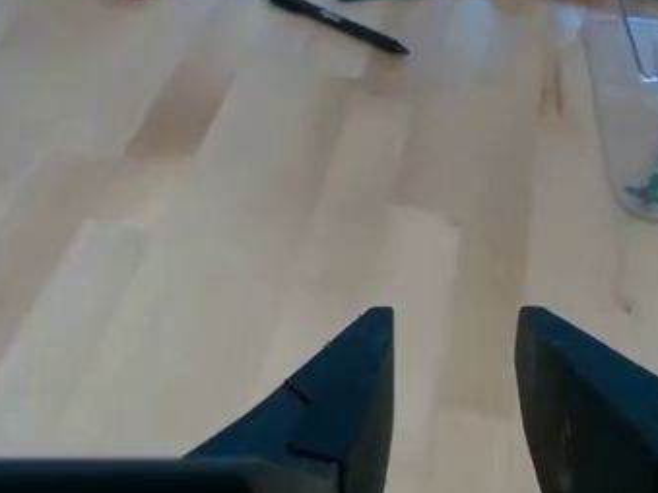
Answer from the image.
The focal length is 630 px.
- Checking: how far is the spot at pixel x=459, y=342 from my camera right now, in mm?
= 366
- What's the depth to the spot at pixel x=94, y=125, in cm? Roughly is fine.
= 47
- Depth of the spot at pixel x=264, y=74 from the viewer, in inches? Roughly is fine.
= 20
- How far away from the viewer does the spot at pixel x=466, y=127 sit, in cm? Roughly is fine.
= 46
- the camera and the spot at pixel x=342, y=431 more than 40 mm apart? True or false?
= true
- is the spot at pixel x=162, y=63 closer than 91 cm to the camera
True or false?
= true
